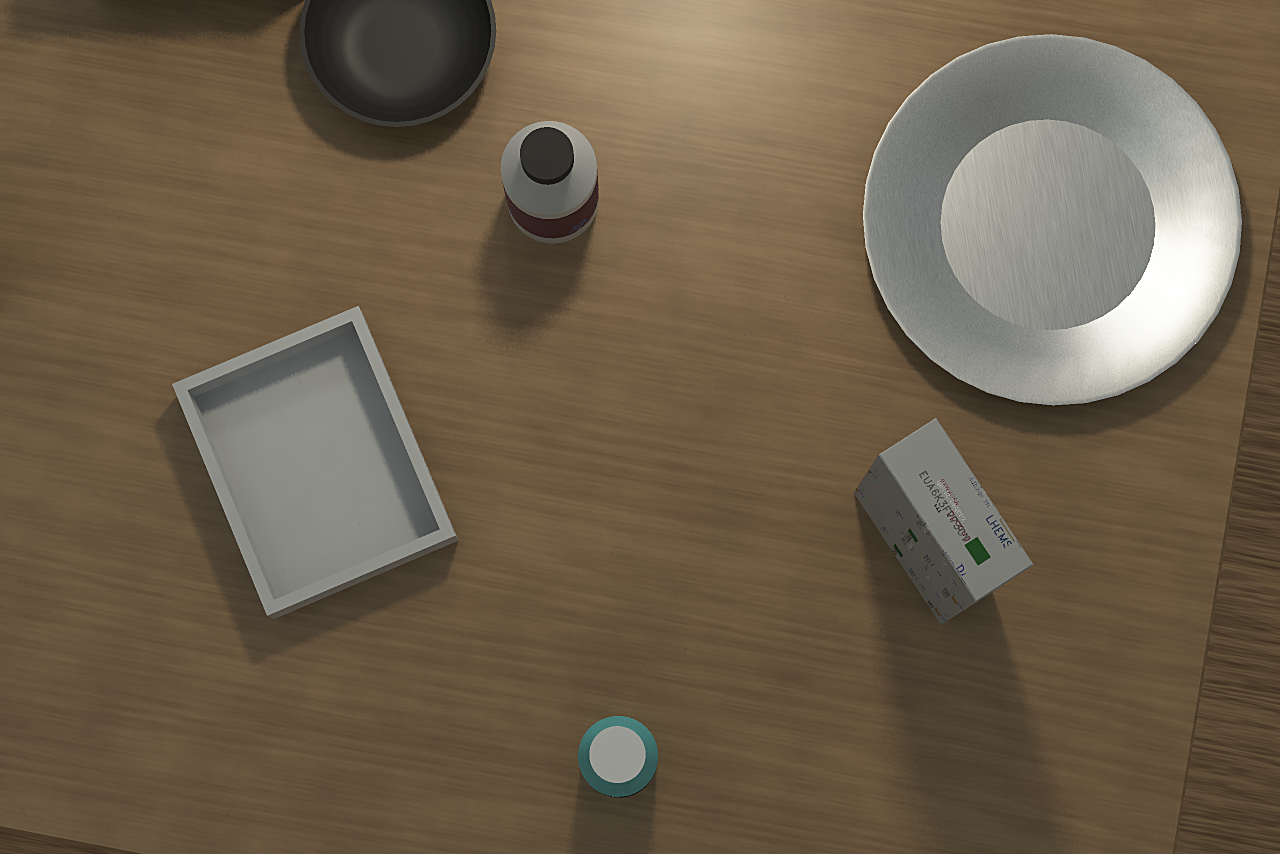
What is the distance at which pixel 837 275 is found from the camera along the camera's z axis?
162.5cm

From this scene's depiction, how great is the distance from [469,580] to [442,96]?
290mm

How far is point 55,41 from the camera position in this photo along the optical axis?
1.65 m

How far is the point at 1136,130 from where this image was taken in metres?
1.63

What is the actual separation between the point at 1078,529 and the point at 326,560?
17.40 inches

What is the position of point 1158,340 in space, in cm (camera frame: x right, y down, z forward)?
(30.5, -5.1, 160.4)

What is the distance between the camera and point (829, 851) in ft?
5.17

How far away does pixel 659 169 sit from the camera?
163.5 centimetres

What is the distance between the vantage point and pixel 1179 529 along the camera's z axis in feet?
5.26

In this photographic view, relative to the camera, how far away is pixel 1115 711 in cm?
158.9

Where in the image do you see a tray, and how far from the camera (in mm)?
(314, 462), 1607 mm

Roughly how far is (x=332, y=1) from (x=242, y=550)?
335 mm

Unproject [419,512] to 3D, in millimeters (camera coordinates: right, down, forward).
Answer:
(-130, 50, 1602)

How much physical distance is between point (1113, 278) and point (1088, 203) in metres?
0.05

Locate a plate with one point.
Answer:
[1052, 219]

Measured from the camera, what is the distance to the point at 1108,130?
1.63 meters
